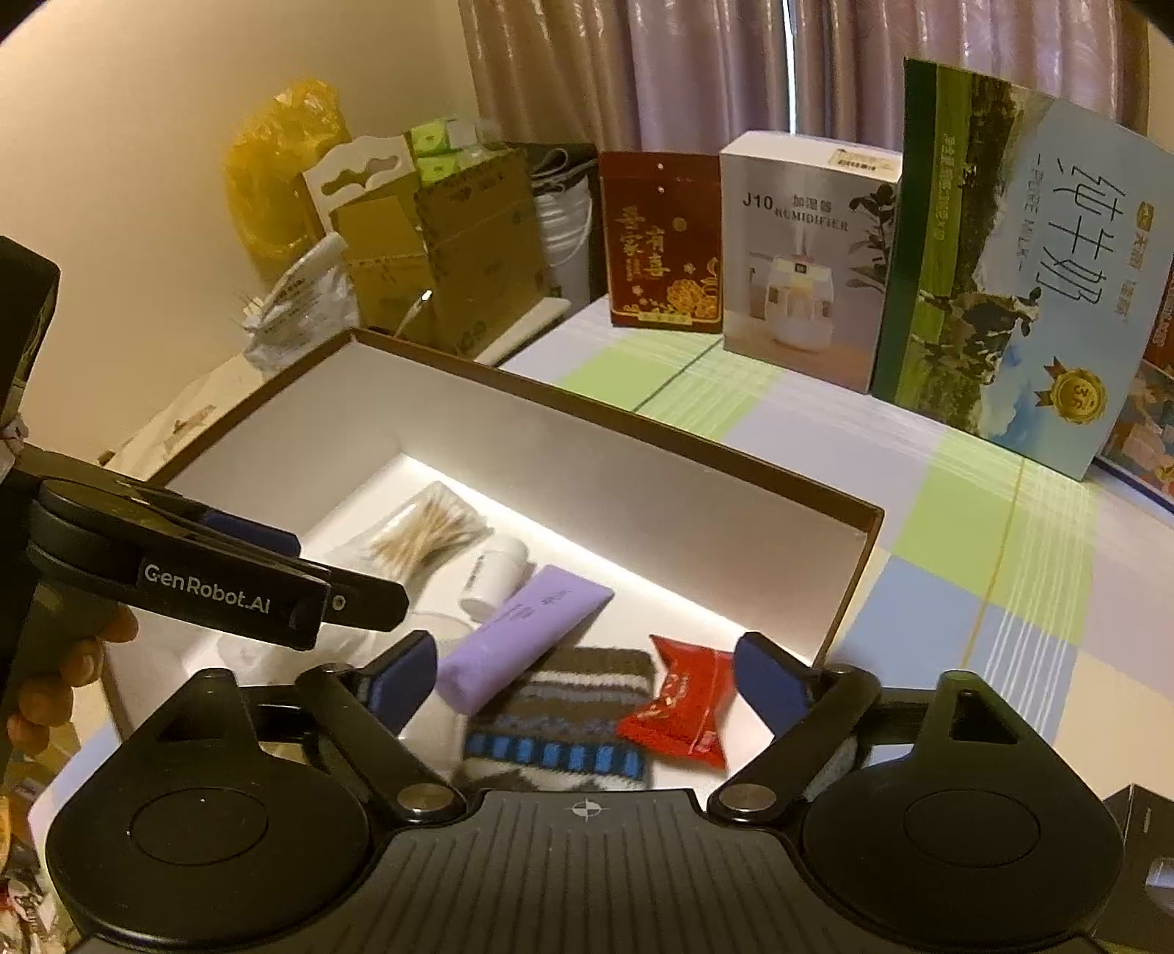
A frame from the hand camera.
From this photo, how wide is the lilac tube (mm)? A rough figure will do. Answer: 32 mm
Say which is more distant from the camera: the striped knit sock or the white-lined box. Answer: The white-lined box
Distance of the lilac tube from the lens (mm)? A rough figure will do. Answer: 258 mm
